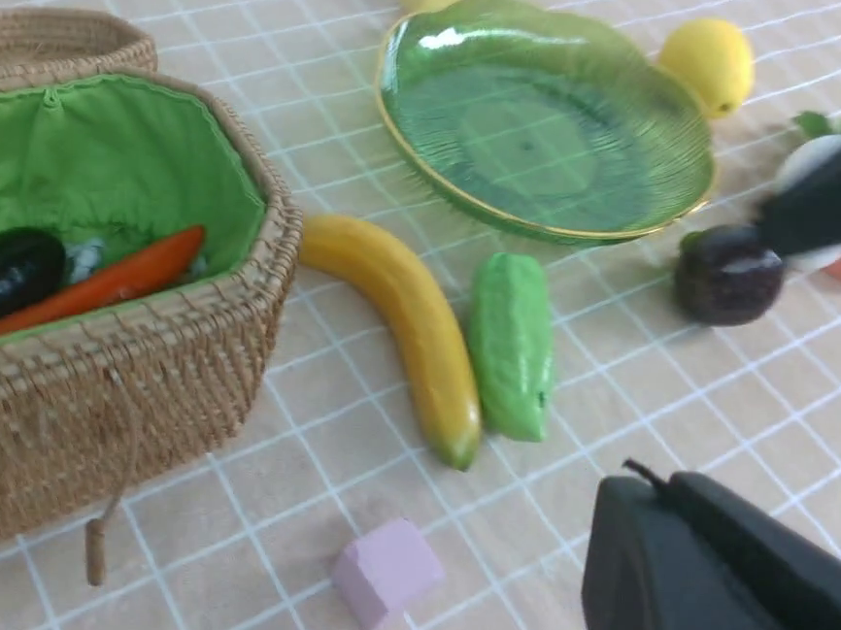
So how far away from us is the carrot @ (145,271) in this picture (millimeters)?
About 430 mm.
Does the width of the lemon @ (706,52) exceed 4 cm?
yes
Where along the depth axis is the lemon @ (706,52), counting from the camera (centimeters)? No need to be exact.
Looks like 67 cm.
